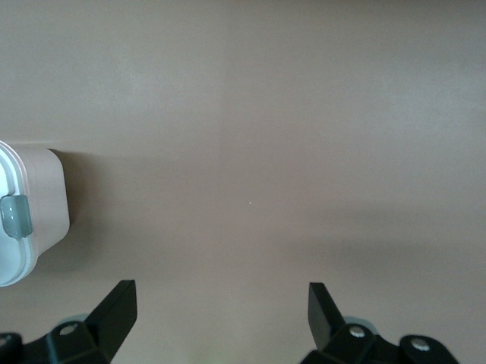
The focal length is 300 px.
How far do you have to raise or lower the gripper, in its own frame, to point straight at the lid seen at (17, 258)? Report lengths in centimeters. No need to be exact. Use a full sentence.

The up/down offset of the lid seen at (17, 258) from the tool axis, in the tool frame, is 9 cm down.

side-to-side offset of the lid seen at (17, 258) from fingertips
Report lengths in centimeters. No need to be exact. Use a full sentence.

The left/right gap between the gripper fingers and the lid seen at (17, 258) measures 34 cm to the left.

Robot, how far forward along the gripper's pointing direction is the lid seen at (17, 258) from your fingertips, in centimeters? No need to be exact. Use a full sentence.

In the pointing direction, the distance still to close between the jaws and the lid seen at (17, 258) is 28 cm.

